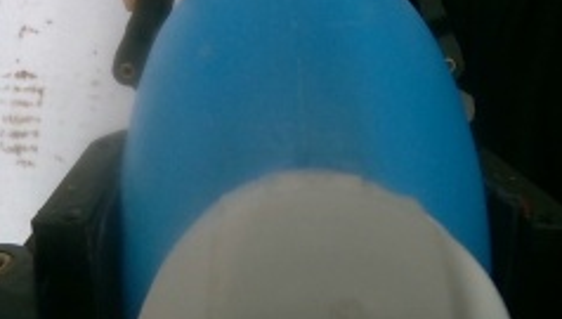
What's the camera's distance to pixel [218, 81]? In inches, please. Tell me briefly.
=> Seen from the camera, pixel [218, 81] lies at a depth of 2.8 in.
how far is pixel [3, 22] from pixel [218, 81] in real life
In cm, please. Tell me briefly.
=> The distance from pixel [218, 81] to pixel [3, 22] is 36.5 cm.
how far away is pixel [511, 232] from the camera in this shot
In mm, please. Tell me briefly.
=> Pixel [511, 232] is at a depth of 81 mm.
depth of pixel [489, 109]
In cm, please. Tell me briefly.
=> In camera coordinates, pixel [489, 109] has a depth of 47.7 cm.
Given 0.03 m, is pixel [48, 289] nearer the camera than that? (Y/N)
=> N
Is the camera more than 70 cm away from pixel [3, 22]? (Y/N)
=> N
